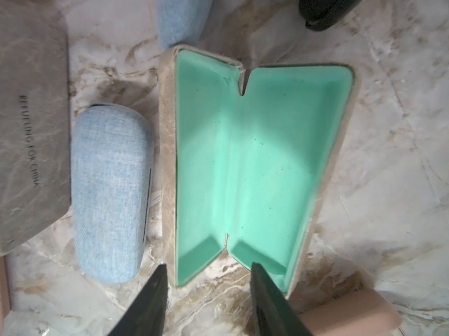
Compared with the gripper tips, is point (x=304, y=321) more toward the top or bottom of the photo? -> Bottom
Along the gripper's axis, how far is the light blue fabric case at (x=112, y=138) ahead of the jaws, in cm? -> Roughly 6.7 centimeters
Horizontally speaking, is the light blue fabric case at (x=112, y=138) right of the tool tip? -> No
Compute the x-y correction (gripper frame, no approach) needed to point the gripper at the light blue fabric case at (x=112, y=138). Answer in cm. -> Left by 7.2 centimeters, up by 4.5 centimeters
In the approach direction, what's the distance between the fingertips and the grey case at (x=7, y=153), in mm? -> Roughly 48 millimeters
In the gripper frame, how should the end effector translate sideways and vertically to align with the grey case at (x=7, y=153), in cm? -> Left by 13.1 centimeters, up by 4.1 centimeters
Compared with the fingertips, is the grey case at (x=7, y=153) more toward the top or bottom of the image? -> Top
